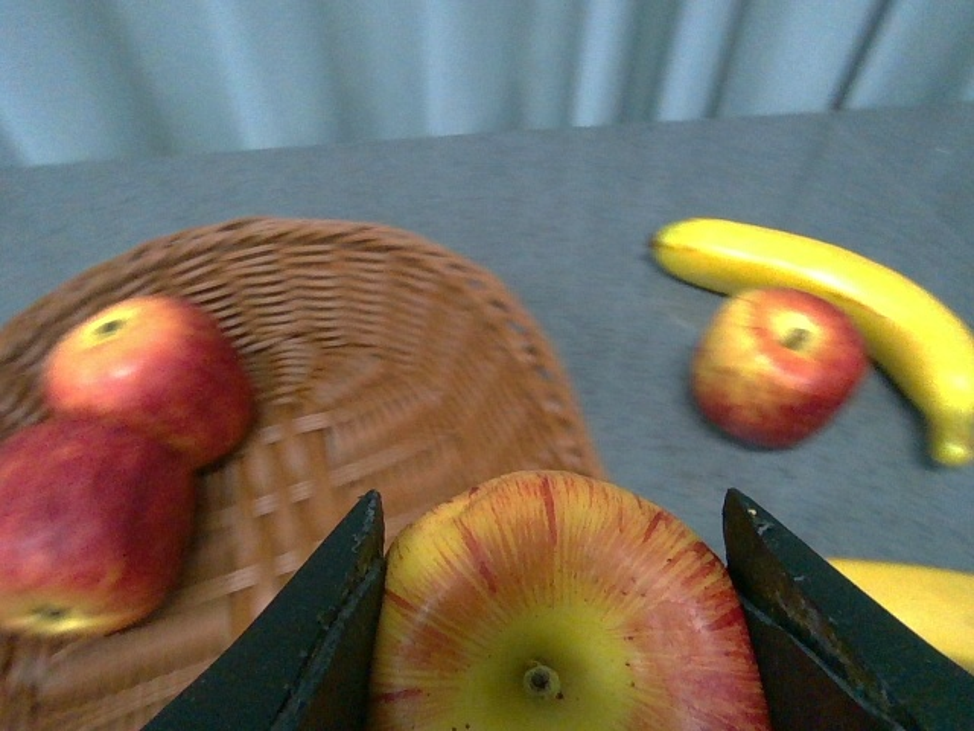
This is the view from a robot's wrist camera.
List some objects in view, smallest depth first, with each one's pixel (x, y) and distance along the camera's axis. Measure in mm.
- yellow banana: [936, 603]; 210 mm
- yellow banana: [926, 349]; 297 mm
- brown wicker basket: [385, 360]; 301 mm

